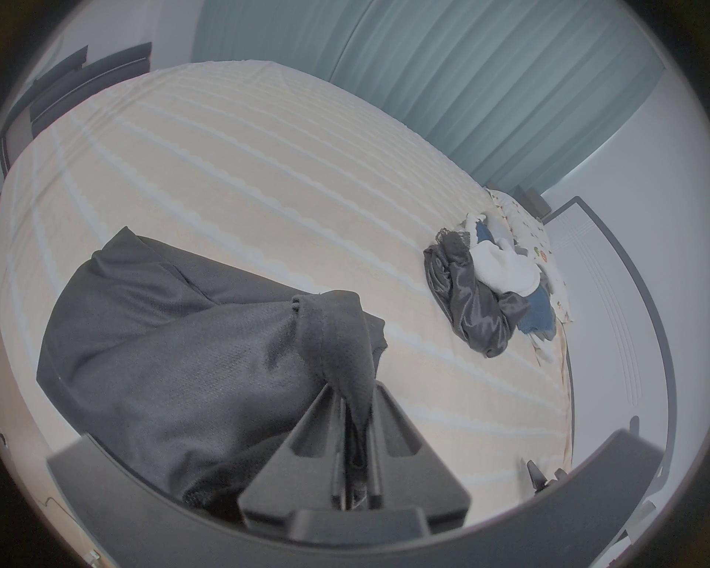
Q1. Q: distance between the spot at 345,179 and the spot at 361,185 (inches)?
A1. 1.2 in

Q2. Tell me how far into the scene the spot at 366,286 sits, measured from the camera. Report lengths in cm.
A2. 22.3 cm

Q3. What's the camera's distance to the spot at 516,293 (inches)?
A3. 9.9 in

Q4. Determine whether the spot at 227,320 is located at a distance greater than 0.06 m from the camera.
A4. yes

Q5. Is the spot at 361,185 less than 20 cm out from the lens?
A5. no

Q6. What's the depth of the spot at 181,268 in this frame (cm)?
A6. 12.6 cm

